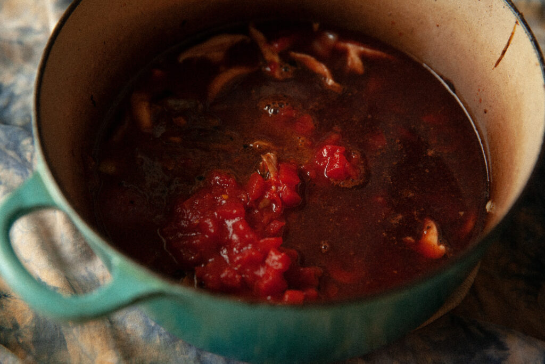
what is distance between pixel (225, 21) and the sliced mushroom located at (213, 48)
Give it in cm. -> 3.1
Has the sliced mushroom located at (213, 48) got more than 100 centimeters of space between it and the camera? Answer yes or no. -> No
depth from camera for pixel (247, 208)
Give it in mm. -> 443
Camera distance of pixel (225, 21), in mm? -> 547
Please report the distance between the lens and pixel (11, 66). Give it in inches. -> 21.4
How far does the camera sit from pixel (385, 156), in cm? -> 47.5
